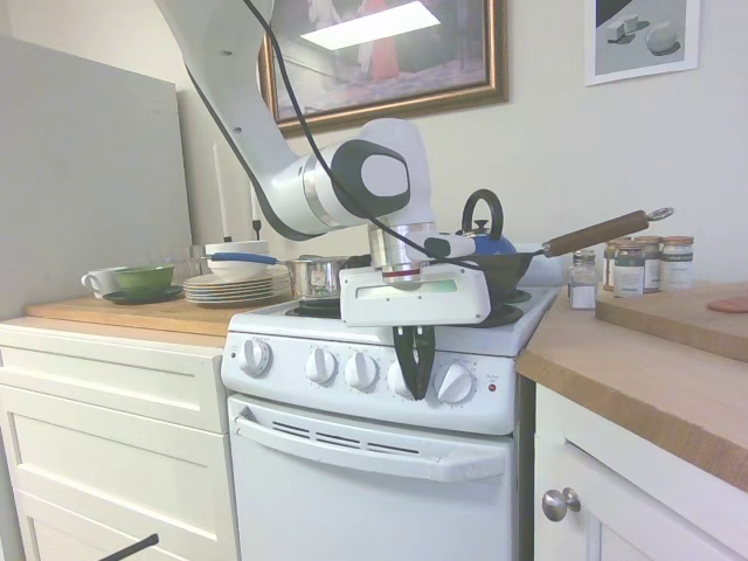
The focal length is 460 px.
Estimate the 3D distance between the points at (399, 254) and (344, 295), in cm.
11.4
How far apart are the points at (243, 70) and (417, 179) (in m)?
0.223
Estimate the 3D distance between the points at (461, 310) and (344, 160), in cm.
21.8
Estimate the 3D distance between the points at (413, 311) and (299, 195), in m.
0.197
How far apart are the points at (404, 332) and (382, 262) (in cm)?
9.8
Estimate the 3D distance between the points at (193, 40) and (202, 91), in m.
0.072
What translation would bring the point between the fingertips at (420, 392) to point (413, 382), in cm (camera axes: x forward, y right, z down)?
-0.9, -1.0, -1.4
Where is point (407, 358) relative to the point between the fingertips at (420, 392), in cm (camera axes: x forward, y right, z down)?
-0.8, -1.7, -4.6
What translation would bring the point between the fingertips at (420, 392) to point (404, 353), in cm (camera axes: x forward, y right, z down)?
-0.7, -2.0, -5.1
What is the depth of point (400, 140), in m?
0.540
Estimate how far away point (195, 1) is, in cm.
38.7
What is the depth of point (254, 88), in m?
0.513
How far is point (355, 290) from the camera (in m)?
0.618
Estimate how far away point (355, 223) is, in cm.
50.5
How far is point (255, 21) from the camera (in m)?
0.420
